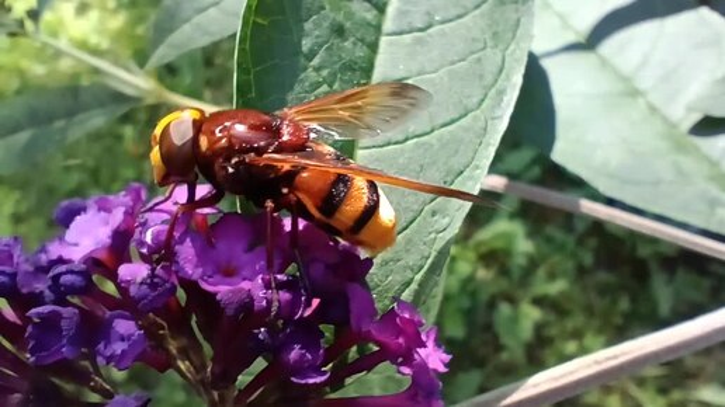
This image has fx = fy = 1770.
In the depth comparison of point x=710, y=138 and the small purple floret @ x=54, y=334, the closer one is the small purple floret @ x=54, y=334.
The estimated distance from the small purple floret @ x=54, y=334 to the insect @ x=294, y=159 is 21 millimeters.
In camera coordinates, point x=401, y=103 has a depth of 131 millimeters.
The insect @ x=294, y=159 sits 124 millimeters from the camera.
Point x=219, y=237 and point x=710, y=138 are 46 millimeters apart.
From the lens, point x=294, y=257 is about 124 millimeters away.
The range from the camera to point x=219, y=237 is 122 millimeters.
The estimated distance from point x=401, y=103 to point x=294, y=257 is 15 millimeters.
